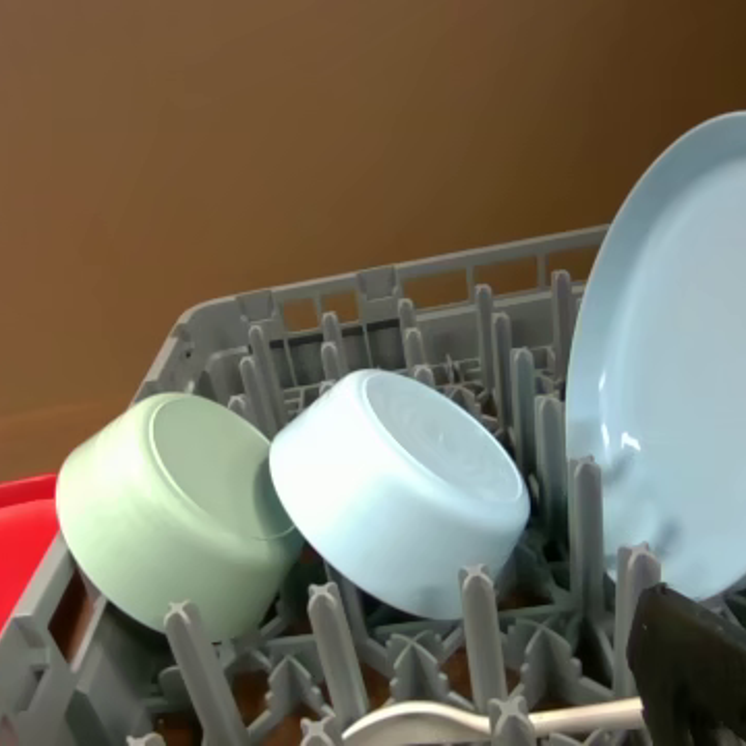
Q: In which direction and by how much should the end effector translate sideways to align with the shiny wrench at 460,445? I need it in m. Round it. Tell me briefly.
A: This image doesn't seem to have a shiny wrench in it.
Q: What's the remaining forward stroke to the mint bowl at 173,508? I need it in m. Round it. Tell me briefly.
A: To be level with the mint bowl at 173,508, the gripper must still advance 0.15 metres.
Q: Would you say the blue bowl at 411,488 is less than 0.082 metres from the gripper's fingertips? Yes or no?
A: no
